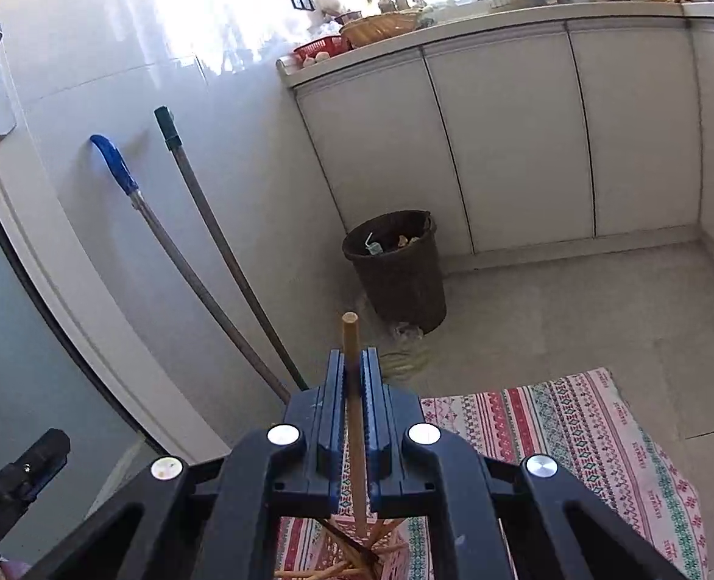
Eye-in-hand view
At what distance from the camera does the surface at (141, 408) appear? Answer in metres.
0.397 m
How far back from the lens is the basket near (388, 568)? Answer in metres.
0.277 m
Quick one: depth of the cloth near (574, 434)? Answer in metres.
0.401 m
